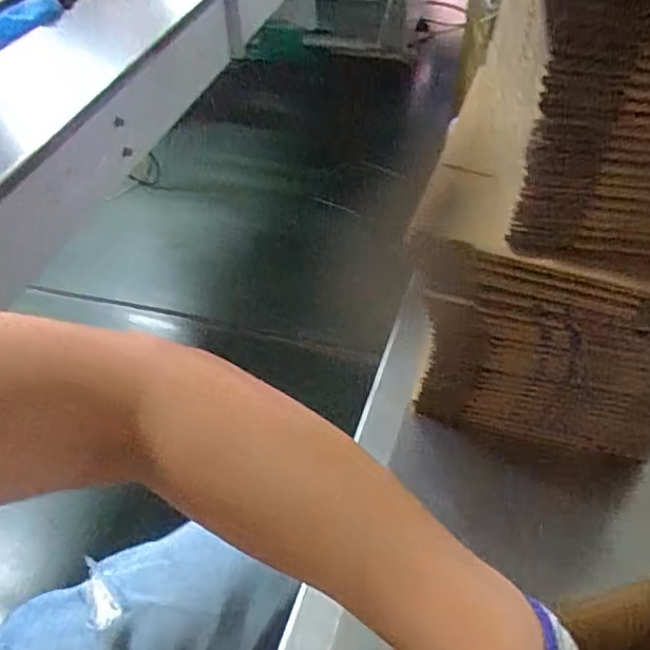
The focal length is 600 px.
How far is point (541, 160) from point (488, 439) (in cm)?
28.1

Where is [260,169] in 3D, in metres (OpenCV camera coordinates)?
(-0.234, -0.561, 2.175)

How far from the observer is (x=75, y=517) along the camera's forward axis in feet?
4.144

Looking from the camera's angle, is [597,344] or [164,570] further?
[164,570]

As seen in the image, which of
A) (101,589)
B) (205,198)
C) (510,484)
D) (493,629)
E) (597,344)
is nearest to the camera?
(493,629)

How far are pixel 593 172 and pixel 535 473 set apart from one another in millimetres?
308

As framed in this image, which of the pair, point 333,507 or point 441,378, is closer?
point 333,507

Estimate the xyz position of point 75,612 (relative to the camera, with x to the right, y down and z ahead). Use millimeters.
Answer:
(-197, 227, 482)

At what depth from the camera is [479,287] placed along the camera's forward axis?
44.2 cm

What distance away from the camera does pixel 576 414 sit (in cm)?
50.5

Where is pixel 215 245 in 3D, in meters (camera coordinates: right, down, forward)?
(-0.365, -0.266, 2.020)

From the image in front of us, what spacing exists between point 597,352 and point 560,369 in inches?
1.33

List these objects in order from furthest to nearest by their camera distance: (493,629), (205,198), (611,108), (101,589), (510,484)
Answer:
(205,198) > (510,484) > (101,589) > (611,108) > (493,629)

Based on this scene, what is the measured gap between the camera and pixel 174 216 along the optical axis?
6.703 ft

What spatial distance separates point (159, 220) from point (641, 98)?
1.893 meters

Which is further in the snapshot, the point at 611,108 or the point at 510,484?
the point at 510,484

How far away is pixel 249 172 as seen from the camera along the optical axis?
2195 mm

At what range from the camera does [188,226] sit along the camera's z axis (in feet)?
6.662

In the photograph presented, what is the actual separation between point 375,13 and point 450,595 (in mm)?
2255

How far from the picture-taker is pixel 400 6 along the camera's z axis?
2.190 m

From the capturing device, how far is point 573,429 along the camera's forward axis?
52.1cm

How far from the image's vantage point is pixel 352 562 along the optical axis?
24.3 centimetres
